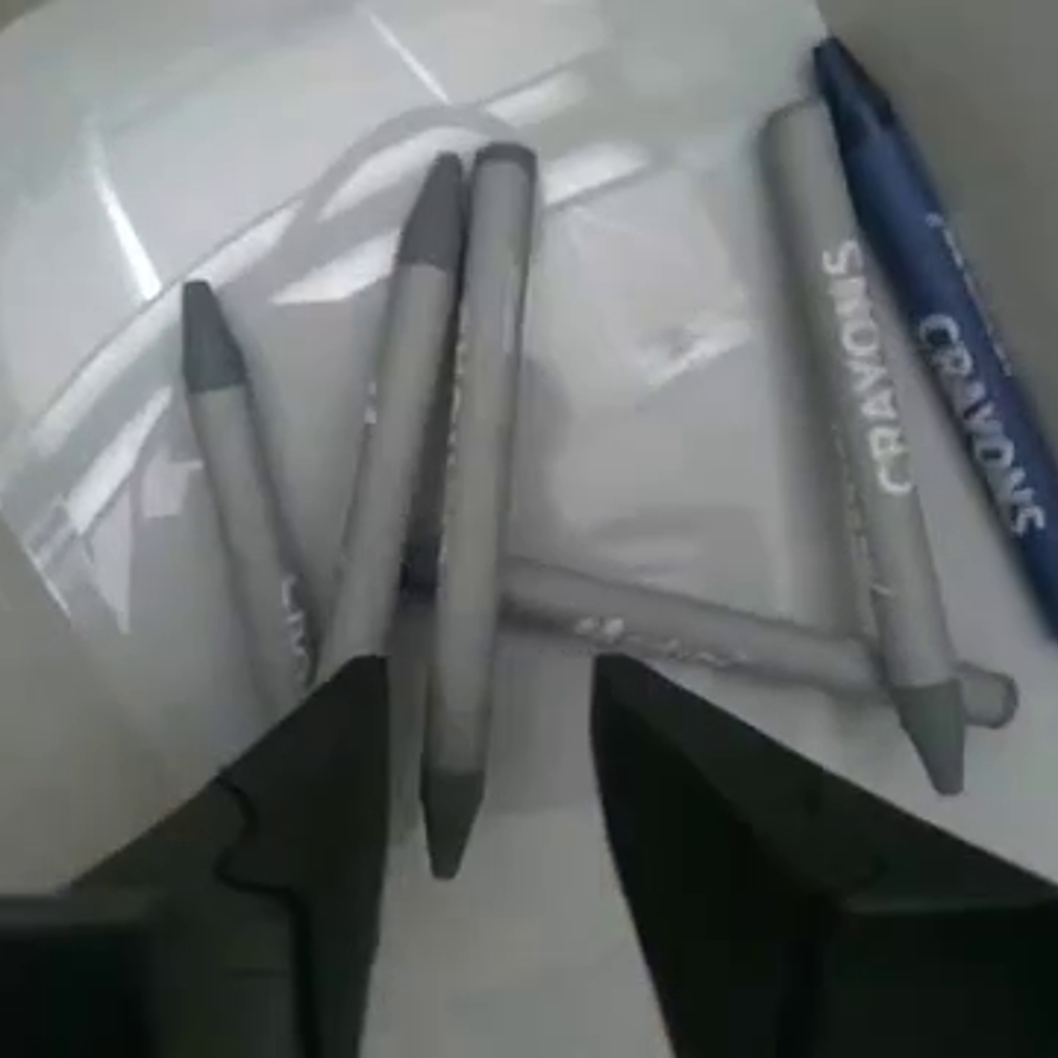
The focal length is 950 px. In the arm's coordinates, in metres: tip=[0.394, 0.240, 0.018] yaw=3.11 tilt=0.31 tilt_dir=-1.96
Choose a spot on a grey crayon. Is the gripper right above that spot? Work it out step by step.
Grey crayon: at (465, 504)
Spot straight below the gripper: (495, 703)
Offset right in the image ≈ -0.003 m
Offset up in the image ≈ 0.023 m
Image right, in the arm's axes = (cos(yaw), sin(yaw)) = (cos(3.11), sin(3.11)) = (-1.000, 0.032)
Image up, in the arm's axes = (-sin(yaw), cos(yaw)) = (-0.032, -1.000)
Move = offset right · image right + offset up · image up = -0.003 · (-1.000, 0.032) + 0.023 · (-0.032, -1.000) = (0.002, -0.023) m
New position = tip + move = (0.394, 0.240) + (0.002, -0.023) = (0.396, 0.217) m
Length of the move = √(0.002² + (-0.023)²) = 0.023 m
Lined up (within 0.02 m)? 0.023 ≥ 0.02, so no
